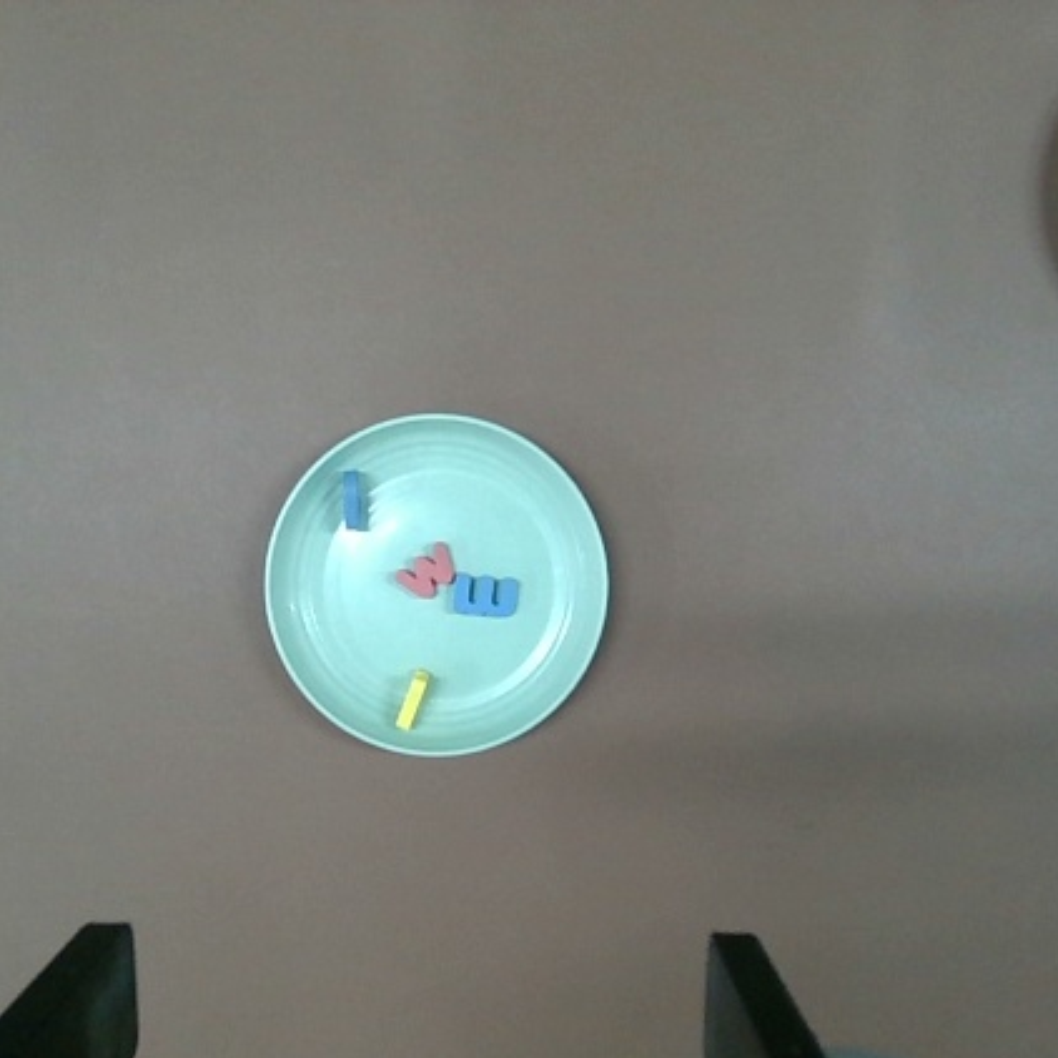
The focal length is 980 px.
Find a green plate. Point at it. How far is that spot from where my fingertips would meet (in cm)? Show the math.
Where the fingertips would meet: at (423, 979), depth ~ 16.4 cm
Green plate: at (445, 477), depth ~ 57.8 cm
Ahead = object depth - fingertip depth = 57.8 - 16.4 = 41.4 cm
Right of the fingertips ~ -1.3 cm
Down from the fingertips ~ -14.2 cm
Distance = sqrt(ahead**2 + right**2 + down**2) = sqrt(41.4**2 + (-1.3)**2 + (-14.2)**2) = 43.8 cm
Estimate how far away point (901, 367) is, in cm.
58.4
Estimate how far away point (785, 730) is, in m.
0.60
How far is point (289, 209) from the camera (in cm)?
57.2
